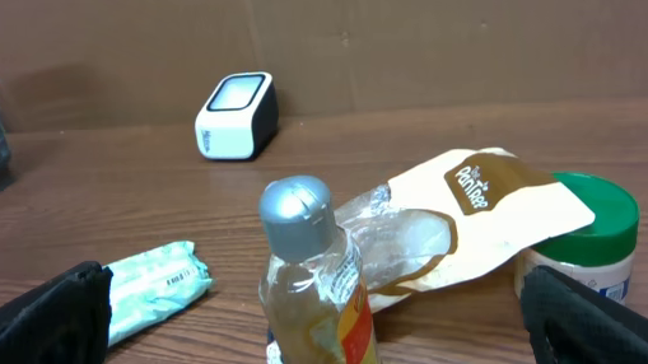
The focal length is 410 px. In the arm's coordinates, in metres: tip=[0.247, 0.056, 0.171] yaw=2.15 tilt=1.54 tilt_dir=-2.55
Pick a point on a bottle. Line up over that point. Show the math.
Bottle: at (311, 276)
Spot straight below the gripper: below the picture
Error right in the picture ~ -0.016 m
Error up in the picture ~ 0.061 m
Picture right, in the arm's axes = (cos(yaw), sin(yaw)) = (cos(2.15), sin(2.15)) = (-0.547, 0.837)
Picture up, in the arm's axes = (-sin(yaw), cos(yaw)) = (-0.837, -0.547)
Move = error right * picture right + error up * picture up = -0.016 * (-0.547, 0.837) + 0.061 * (-0.837, -0.547) = (-0.042, -0.047) m
Goal = tip + move = (0.247, 0.056) + (-0.042, -0.047) = (0.205, 0.009) m
Length of the move = sqrt((-0.042)**2 + (-0.047)**2) = 0.063 m
Lined up before moving (within 0.02 m)? 0.063 >= 0.02, so no
